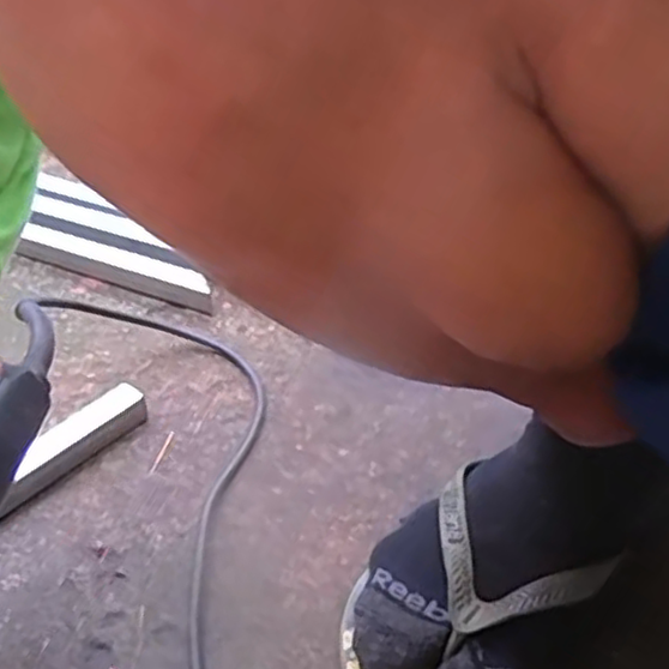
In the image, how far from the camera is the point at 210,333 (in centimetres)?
60.0

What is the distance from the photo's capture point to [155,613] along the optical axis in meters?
0.403

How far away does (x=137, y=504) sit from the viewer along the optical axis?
0.465m

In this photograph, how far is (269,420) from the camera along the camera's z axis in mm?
523

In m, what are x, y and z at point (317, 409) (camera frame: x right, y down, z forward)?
(-0.013, 0.054, 0.535)

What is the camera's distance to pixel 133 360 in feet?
1.895

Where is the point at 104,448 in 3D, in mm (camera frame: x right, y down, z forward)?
(-149, 77, 502)

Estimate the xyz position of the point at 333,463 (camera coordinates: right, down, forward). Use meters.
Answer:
(-0.001, 0.085, 0.497)

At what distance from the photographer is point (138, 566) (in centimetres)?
42.9

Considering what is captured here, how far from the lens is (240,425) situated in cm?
52.0

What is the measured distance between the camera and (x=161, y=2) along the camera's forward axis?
0.389 feet

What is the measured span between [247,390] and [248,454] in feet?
0.209

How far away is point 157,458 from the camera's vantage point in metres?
0.496
